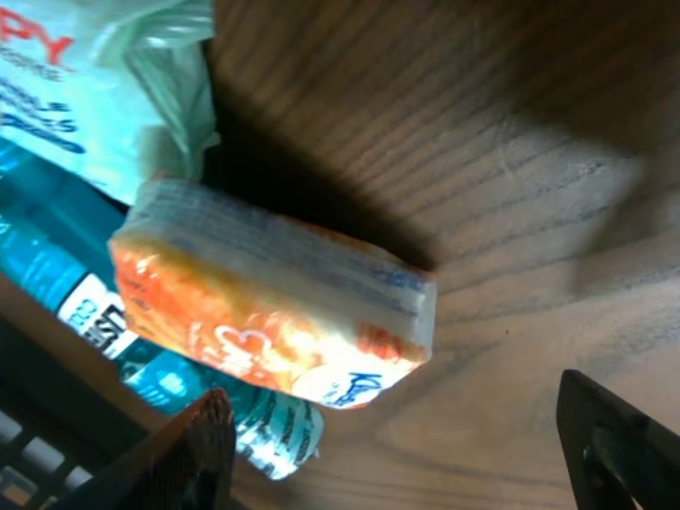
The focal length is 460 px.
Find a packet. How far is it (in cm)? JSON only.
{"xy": [259, 292], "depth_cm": 9.6}
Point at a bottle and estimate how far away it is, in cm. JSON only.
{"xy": [23, 234], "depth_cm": 13.5}
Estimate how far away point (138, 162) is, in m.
0.103
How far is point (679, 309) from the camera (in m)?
0.098
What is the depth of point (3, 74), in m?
0.085
